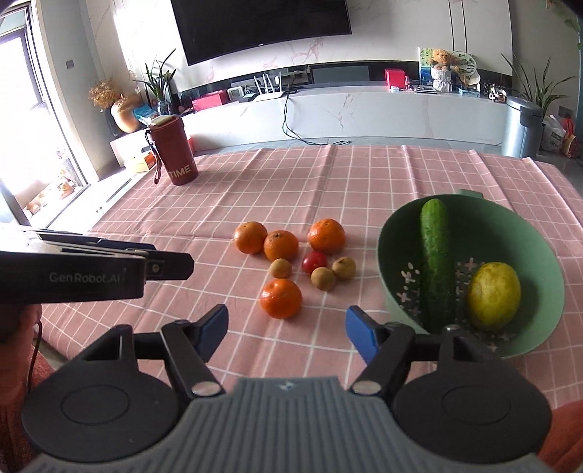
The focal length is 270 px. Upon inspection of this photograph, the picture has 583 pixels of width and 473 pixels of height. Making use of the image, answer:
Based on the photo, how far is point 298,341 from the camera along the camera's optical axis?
0.851ft

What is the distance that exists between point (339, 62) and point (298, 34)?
0.34 m

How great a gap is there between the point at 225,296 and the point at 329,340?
0.14 metres

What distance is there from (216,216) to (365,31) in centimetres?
169.5

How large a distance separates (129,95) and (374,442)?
2645mm

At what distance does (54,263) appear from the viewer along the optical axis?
74mm

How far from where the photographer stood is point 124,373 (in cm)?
5.4

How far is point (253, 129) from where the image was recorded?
5.749 feet

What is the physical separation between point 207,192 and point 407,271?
1.356 ft

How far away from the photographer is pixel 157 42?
1538 mm

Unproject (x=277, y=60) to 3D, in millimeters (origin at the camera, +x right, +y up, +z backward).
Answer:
(-70, 1289, -1592)

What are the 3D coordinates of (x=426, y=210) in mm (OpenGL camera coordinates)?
(142, 36, -252)

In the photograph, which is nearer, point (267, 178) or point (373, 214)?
point (373, 214)

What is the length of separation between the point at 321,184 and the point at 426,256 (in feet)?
0.89

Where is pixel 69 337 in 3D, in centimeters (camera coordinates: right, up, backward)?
(-33.7, -14.4, -30.3)

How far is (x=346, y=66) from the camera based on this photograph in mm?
1554

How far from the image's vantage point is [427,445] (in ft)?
0.12

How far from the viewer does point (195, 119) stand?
178.4 centimetres

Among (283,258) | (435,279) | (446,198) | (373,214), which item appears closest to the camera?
(435,279)

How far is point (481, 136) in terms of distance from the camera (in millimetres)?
1333

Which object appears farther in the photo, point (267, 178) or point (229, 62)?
point (229, 62)

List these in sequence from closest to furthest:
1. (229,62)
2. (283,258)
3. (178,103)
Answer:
(283,258) → (229,62) → (178,103)

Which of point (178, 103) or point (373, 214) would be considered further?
point (178, 103)
